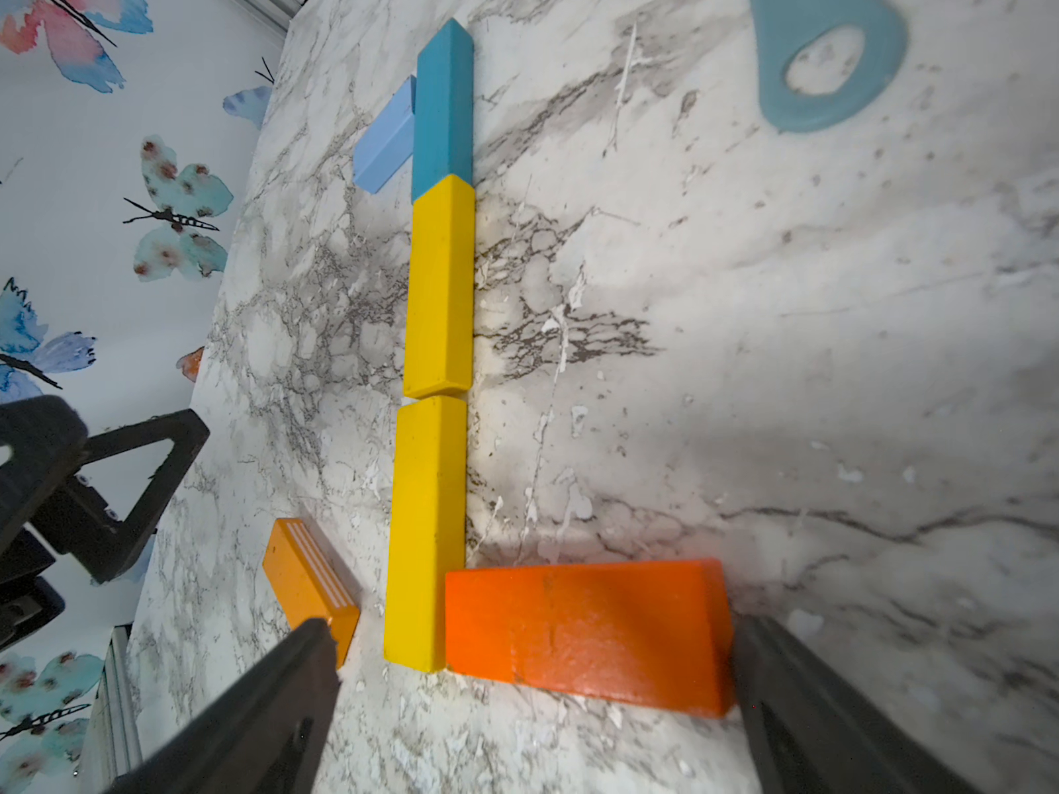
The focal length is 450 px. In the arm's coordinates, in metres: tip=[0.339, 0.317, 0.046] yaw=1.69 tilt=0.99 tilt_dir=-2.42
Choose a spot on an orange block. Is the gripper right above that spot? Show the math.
Orange block: pixel (579, 633)
Where the gripper would land: (589, 631)
Gap right in the picture ≈ -0.003 m
Gap up in the picture ≈ -0.001 m
Picture right, in the arm's axes = (cos(yaw), sin(yaw)) = (cos(1.69), sin(1.69)) = (-0.119, 0.993)
Picture up, in the arm's axes = (-sin(yaw), cos(yaw)) = (-0.993, -0.119)
Move = gap right × picture right + gap up × picture up = -0.003 × (-0.119, 0.993) + (-0.001) × (-0.993, -0.119) = (0.001, -0.003) m
Goal = tip + move = (0.339, 0.317) + (0.001, -0.003) = (0.340, 0.314) m
Length of the move = √(0.001² + (-0.003)²) = 0.003 m
Lined up (within 0.02 m)? 0.003 < 0.02, so yes
